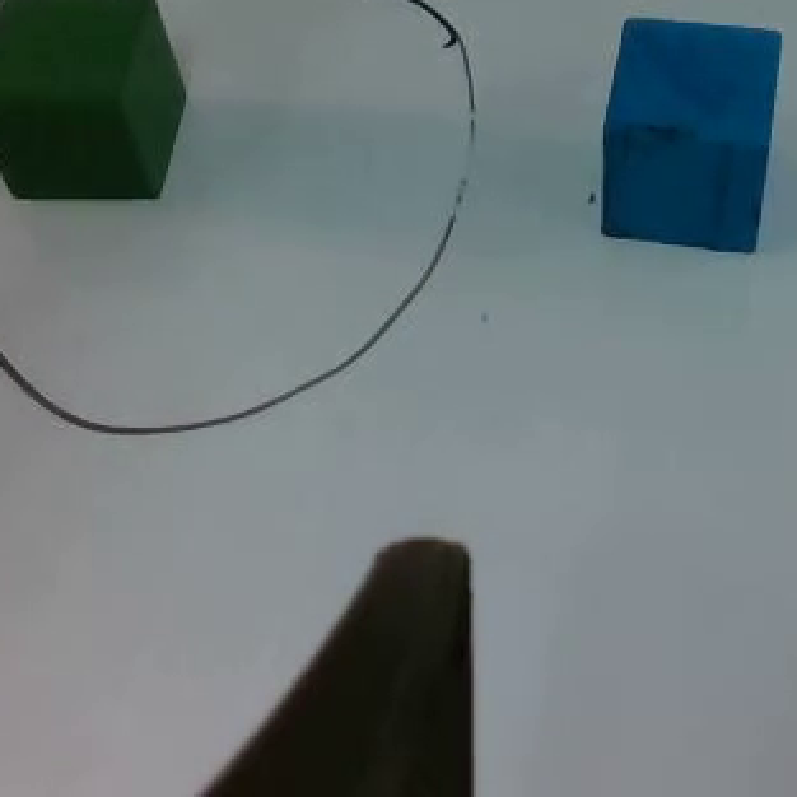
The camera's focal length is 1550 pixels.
[request] Is the blue cube more than 10 centimeters wide, edge to edge?
[reply] no
[request] What depth would a depth sensor at the camera report for the blue cube? I need it in centimetres.
[reply] It's roughly 44.0 centimeters from the lens.
[request] What's the overall length of the blue cube? I need it in centimetres.
[reply] Estimated 6.7 centimeters.
